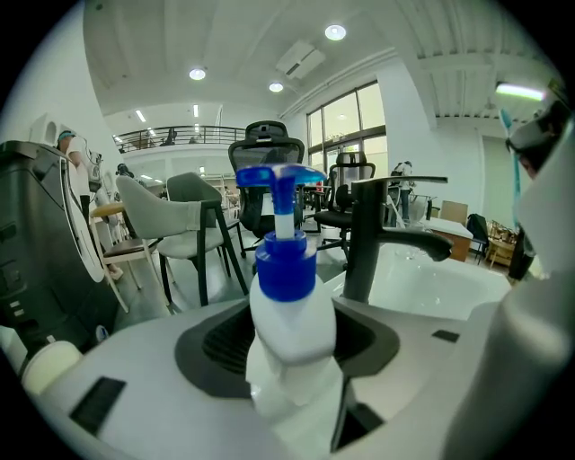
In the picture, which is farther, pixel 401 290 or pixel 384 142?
pixel 384 142

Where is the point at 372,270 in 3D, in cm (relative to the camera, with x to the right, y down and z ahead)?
(10.9, 5.2, 15.5)

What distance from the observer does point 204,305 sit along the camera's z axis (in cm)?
52.7

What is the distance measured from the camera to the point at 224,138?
184.37 inches

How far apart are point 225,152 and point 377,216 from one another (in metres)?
6.064

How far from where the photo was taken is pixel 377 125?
302.1 centimetres

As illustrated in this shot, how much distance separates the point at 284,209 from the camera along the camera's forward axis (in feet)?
0.198

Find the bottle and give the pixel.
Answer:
(289, 310)

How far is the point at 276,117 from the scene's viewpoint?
17.388 ft

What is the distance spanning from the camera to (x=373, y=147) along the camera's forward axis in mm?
3408

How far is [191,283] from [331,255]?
1350 millimetres

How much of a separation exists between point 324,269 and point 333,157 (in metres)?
4.875

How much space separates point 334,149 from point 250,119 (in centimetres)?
396.2

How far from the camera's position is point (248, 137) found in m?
0.813

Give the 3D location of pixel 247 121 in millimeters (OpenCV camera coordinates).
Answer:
(-1795, -4836, 4925)

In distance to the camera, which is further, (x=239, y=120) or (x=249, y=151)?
(x=239, y=120)

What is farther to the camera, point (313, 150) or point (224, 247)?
point (313, 150)

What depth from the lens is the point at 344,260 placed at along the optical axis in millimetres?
1279
